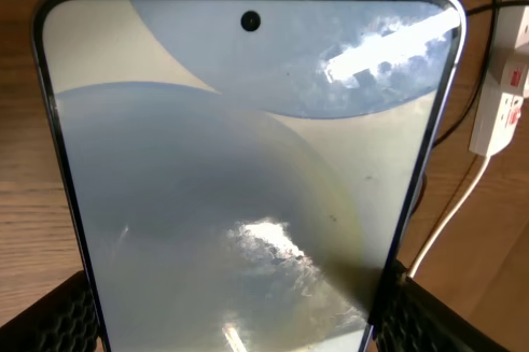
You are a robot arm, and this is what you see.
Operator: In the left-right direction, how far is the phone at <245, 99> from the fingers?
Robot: 0.5 cm to the right.
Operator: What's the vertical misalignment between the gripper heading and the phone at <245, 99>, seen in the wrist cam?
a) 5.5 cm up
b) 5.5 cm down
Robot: a
